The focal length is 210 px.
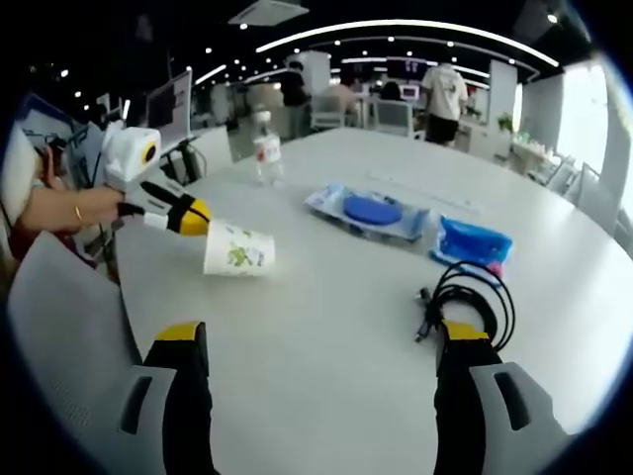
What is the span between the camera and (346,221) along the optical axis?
325 millimetres

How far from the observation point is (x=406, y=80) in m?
2.244

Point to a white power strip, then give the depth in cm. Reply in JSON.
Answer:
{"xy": [425, 193], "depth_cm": 42.4}

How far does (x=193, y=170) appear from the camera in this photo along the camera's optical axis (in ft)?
2.498

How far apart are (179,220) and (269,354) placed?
0.179m

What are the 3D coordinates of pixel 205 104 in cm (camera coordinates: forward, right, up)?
(351.3, -257.6, 289.7)

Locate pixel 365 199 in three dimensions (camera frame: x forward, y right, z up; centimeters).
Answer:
(38.6, 8.5, 6.5)

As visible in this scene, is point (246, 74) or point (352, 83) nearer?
point (352, 83)

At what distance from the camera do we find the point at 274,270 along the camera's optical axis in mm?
269

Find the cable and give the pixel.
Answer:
(465, 295)

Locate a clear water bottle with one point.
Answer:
[265, 148]

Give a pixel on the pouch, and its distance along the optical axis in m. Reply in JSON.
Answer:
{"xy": [374, 213], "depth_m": 0.343}

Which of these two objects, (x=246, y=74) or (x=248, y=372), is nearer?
(x=248, y=372)

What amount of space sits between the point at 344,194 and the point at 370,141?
20.76 inches

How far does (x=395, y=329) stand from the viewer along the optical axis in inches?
7.65

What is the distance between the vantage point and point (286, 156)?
26.07 inches

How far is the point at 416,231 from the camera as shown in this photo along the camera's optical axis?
11.31 inches

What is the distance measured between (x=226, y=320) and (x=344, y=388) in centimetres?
14.7

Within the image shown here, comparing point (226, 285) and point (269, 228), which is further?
point (269, 228)

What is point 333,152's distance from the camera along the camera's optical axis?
0.666 m

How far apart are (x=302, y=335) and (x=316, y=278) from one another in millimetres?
79
